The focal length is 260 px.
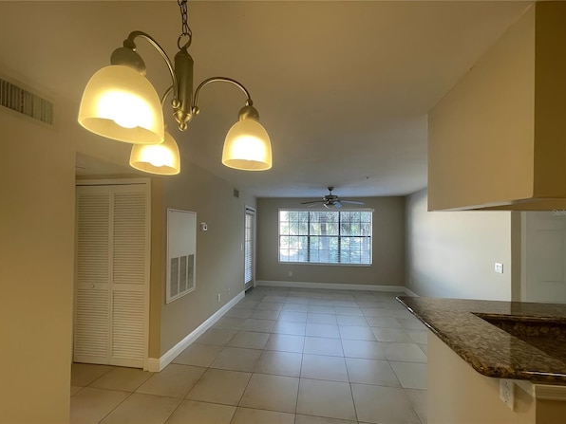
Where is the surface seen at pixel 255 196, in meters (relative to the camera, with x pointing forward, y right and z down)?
(7.35, -0.75, -0.42)

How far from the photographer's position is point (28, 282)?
1.57 meters

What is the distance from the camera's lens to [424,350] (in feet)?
11.6

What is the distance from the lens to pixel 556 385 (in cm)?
92

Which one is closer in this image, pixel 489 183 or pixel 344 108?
pixel 489 183

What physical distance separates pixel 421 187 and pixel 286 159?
11.8 ft

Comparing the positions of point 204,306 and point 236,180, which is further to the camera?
point 236,180

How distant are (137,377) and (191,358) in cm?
60

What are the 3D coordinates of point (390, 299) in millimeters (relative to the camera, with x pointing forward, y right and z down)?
(6210, 2528, 2051)

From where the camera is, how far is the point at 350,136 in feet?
8.21

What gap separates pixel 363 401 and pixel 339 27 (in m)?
2.94

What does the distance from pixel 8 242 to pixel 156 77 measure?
123cm

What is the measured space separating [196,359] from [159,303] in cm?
90

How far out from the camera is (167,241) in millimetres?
3008

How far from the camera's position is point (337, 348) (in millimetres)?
3581

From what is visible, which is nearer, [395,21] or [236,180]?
[395,21]

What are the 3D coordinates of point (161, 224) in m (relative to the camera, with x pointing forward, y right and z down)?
(2.94, -1.34, 0.14)

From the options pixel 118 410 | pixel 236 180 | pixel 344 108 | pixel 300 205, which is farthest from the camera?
pixel 300 205

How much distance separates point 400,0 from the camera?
0.98 metres

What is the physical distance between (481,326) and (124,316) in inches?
130

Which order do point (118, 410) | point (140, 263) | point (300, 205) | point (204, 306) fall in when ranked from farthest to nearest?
point (300, 205), point (204, 306), point (140, 263), point (118, 410)

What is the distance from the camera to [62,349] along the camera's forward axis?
1.78 meters

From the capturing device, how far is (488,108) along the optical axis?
125cm
